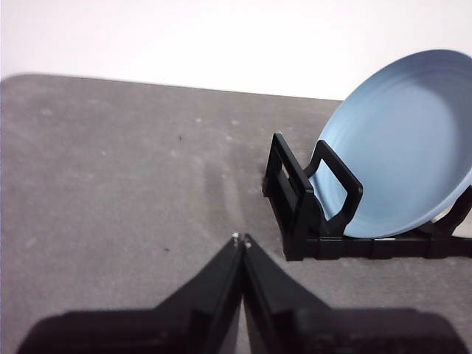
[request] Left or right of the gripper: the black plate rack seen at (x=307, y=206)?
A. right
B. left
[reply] A
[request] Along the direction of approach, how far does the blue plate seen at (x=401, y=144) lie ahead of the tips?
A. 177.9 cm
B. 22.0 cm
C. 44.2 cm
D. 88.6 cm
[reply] B
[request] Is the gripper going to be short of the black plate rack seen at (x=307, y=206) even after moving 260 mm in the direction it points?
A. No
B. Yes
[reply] A
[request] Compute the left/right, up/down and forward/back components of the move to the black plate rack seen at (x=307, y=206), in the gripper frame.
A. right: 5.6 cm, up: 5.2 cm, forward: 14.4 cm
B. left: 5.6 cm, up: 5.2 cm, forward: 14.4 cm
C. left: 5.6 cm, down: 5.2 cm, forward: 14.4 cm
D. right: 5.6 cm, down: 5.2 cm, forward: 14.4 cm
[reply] D
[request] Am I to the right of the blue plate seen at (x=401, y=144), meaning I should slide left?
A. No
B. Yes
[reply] A
